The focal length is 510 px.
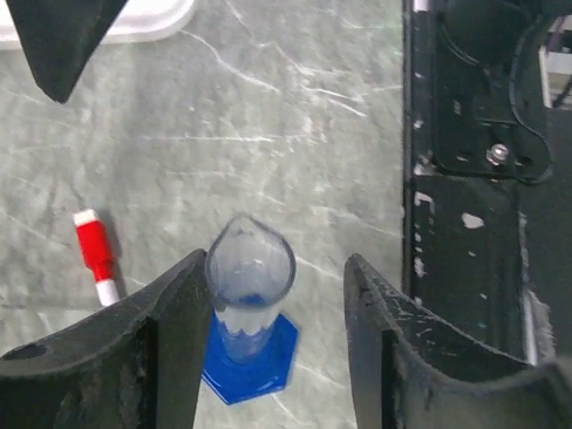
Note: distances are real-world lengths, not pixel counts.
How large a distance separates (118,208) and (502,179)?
8.83 inches

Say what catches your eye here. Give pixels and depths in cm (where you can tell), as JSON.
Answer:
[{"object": "blue-based thin cylinder", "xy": [249, 278]}, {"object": "black base rail", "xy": [460, 155], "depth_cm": 29.5}]

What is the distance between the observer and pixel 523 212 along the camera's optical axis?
0.290 meters

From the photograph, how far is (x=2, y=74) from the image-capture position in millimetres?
316

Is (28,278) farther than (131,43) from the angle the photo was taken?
No

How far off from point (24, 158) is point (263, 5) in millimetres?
179

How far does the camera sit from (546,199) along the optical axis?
0.960 feet

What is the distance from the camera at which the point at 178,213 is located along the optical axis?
0.290m

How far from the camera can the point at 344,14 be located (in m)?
0.334

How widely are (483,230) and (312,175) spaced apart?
0.340 feet

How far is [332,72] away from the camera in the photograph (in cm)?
32.1

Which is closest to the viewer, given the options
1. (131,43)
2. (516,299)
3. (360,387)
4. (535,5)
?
(360,387)

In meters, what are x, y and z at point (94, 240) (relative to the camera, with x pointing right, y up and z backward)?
(-0.102, -0.014, -0.273)

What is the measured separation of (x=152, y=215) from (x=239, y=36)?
0.427 ft

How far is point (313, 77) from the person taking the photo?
12.56 inches

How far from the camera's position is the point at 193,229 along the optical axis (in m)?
0.288

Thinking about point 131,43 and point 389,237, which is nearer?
point 389,237

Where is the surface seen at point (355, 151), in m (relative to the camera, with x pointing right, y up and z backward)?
(0.042, 0.038, -0.304)
